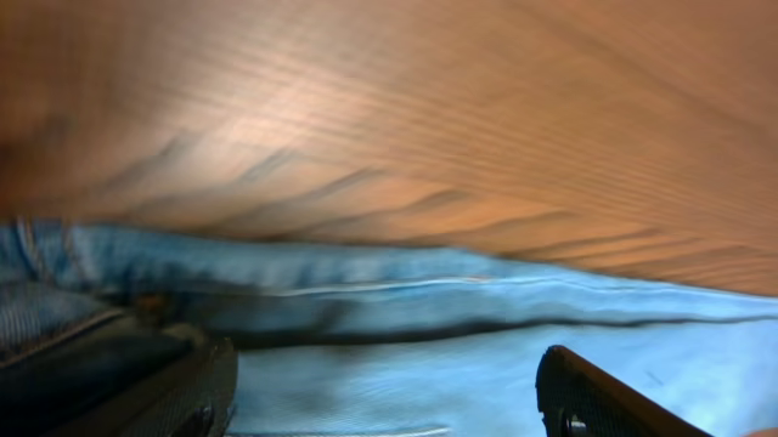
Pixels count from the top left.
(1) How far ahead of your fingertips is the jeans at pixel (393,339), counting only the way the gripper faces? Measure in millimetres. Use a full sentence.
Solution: The fingertips would draw level with the jeans at pixel (393,339) after a forward move of 69 millimetres.
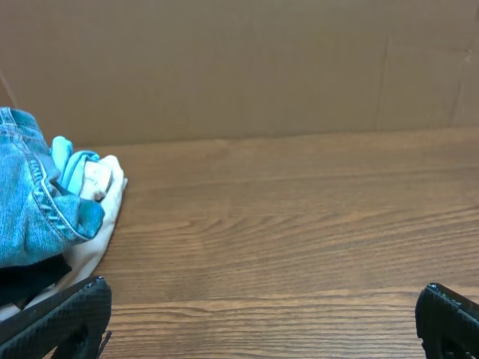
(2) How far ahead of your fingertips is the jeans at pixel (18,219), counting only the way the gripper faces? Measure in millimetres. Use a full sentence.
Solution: The fingertips would draw level with the jeans at pixel (18,219) after a forward move of 119 millimetres.
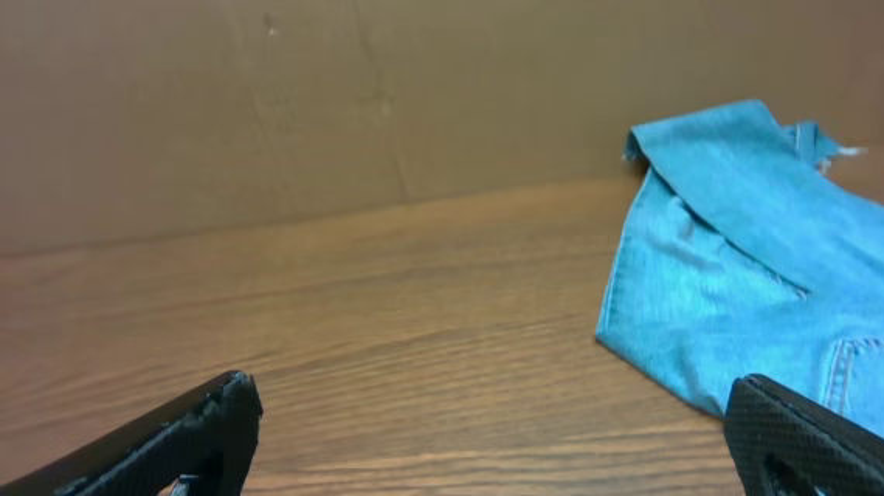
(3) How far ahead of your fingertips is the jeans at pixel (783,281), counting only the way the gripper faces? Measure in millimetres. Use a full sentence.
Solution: The fingertips would draw level with the jeans at pixel (783,281) after a forward move of 297 millimetres.
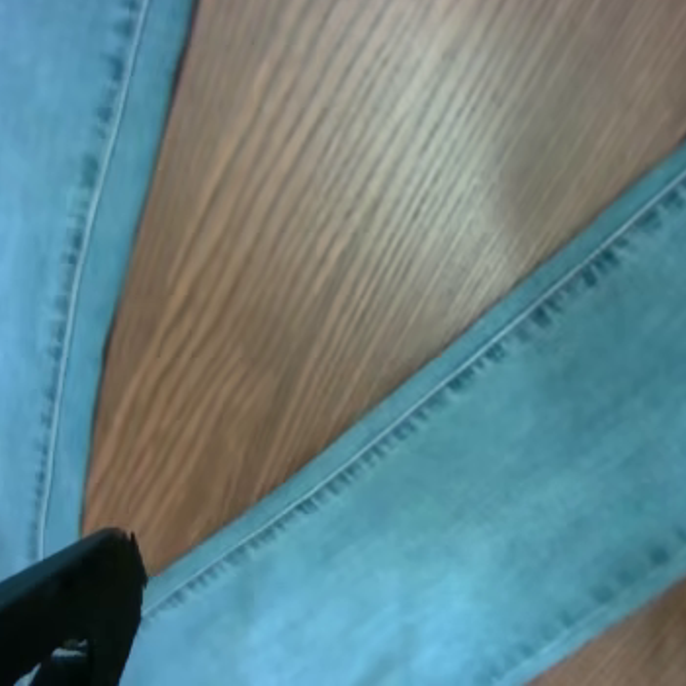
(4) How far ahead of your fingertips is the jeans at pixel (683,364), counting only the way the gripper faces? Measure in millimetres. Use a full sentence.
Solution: The fingertips would draw level with the jeans at pixel (683,364) after a forward move of 178 millimetres.
